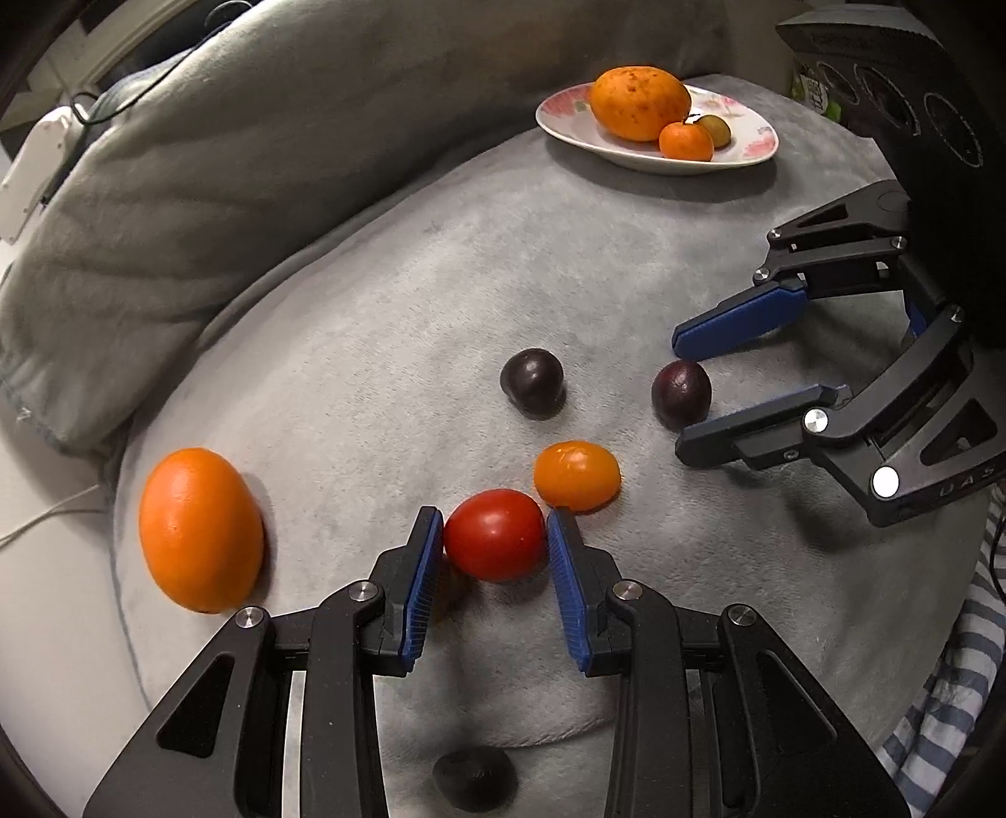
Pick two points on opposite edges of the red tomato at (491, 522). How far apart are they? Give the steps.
True span ~ 2.8 cm
Edge pixels: (485, 491), (503, 581)
Span in pixels = sqrt((503 - 485)**2 + (581 - 491)**2) = 92 px
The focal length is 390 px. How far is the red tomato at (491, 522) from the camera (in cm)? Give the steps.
Distance from the camera = focal length * true span / span in pixels = 390 * 2.8 / 92 = 11.9 cm
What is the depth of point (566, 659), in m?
0.106
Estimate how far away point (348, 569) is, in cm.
14.0
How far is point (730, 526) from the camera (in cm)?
11.0
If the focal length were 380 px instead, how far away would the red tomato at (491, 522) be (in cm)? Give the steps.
Distance from the camera = focal length * true span / span in pixels = 380 * 2.8 / 92 = 11.6 cm
